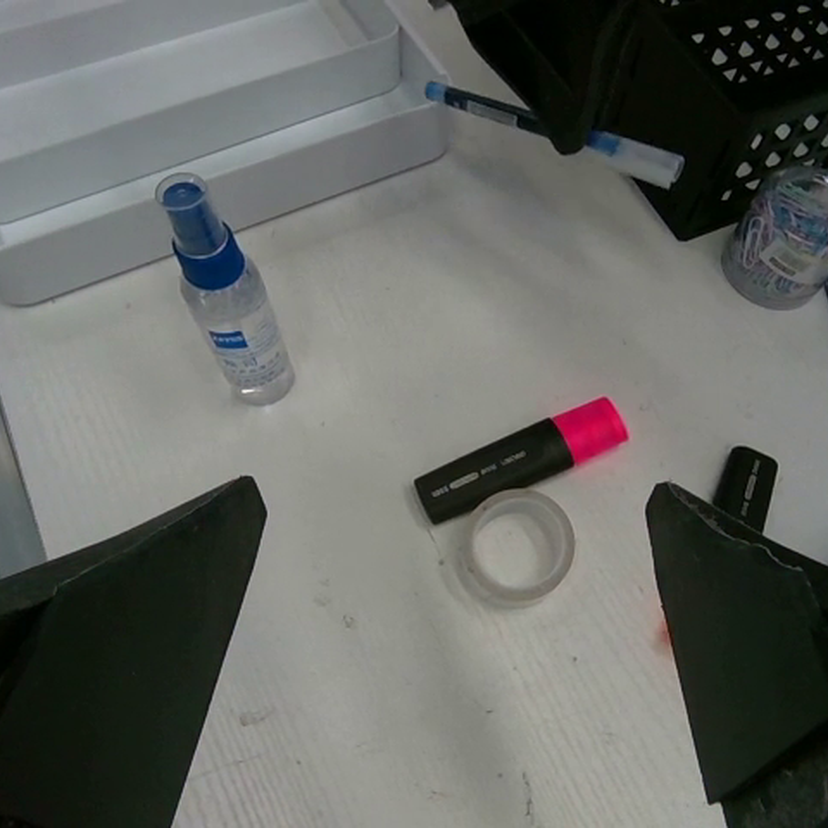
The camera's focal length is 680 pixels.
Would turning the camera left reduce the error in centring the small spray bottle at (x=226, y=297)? Yes.
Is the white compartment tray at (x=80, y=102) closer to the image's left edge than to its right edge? Yes.
